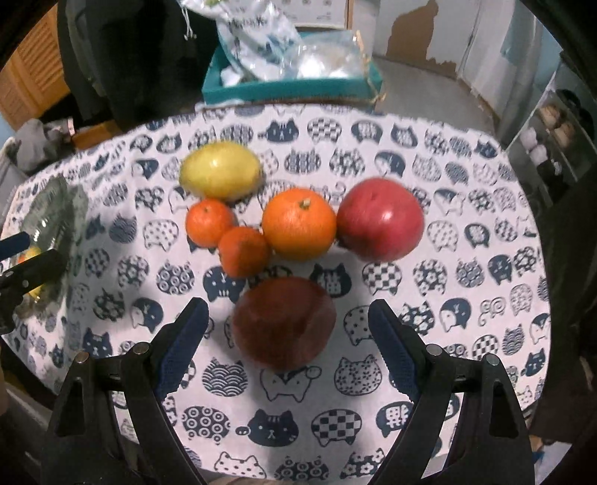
Question: True or false: from the camera, it is false that the red apple at <380, 221> is left of the yellow pear-like fruit at <224, 171>?
Answer: true

Question: A person stands opposite the camera, facing it. Is 'reach right from the yellow pear-like fruit at <224, 171>' the right advice for getting the red apple at <380, 221>?
Answer: no

